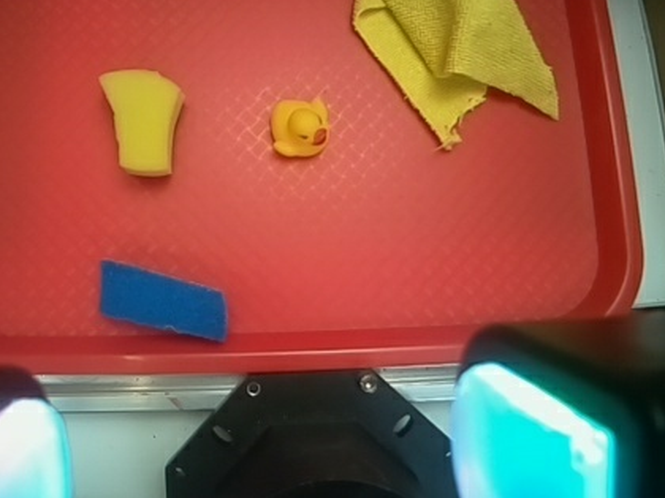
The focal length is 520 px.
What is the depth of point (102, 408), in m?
0.283
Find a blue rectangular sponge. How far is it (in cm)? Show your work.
Location: (160, 299)
Opposite edges: (99, 287), (227, 316)
Apparent size = √((227 - 99)² + (316 - 287)²) = 131 px
Real size ≈ 6.7 cm
Depth = focal length × real size / apparent size = 520 × 6.7 / 131 = 26.6 cm
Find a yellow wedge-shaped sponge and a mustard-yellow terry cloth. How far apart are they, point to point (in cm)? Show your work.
Yellow wedge-shaped sponge: pixel (144, 119), depth ≈ 27.2 cm
Mustard-yellow terry cloth: pixel (458, 37), depth ≈ 27.1 cm
Difference across the image ≈ 17.0 cm
Depth difference = 27.2 - 27.1 = 0.1 cm
Distance = √(difference across the image² + depth difference²) = √(17.0² + 0.1²) = 17.0 cm
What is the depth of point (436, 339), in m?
0.276
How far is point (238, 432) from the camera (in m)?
0.260
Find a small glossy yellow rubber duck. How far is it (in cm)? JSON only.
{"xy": [301, 127], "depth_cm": 27.6}
